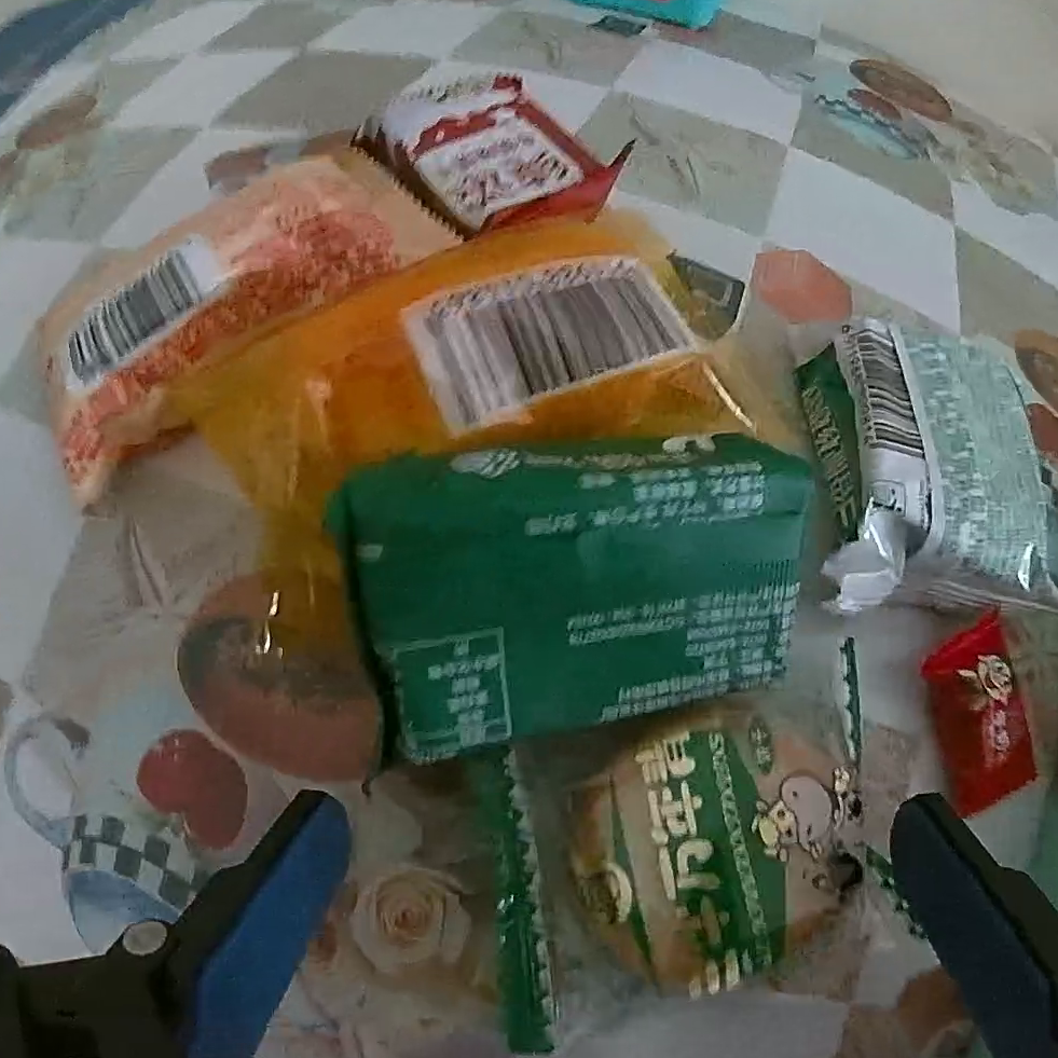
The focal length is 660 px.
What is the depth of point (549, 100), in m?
0.174
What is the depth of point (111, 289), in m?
0.099
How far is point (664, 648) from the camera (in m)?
0.103
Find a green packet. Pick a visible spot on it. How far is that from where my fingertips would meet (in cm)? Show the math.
Where the fingertips would meet: pixel (613, 782), depth ≈ 13.1 cm
Green packet: pixel (549, 587), depth ≈ 9.2 cm
Ahead = object depth − fingertip depth = 9.2 − 13.1 = -3.9 cm
Right of the fingertips ≈ -0.9 cm
Down from the fingertips ≈ -3.8 cm
Distance = √(ahead² + right² + down²) = √((-3.9)² + (-0.9)² + (-3.8)²) = 5.5 cm
